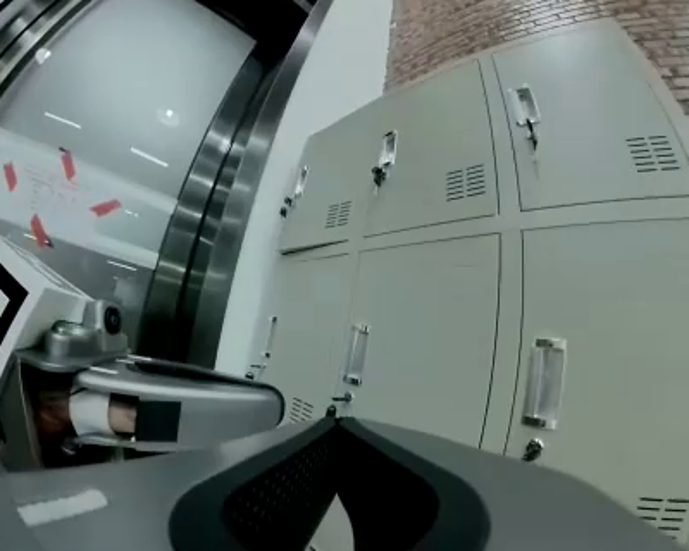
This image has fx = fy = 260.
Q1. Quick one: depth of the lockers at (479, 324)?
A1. 32.9 centimeters.

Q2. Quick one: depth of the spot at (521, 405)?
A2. 25.8 centimeters.

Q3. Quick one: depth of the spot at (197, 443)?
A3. 9.7 centimeters.

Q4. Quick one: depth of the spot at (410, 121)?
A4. 54.6 centimeters.

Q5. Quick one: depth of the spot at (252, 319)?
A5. 70.6 centimeters.

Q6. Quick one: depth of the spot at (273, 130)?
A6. 79.0 centimeters.

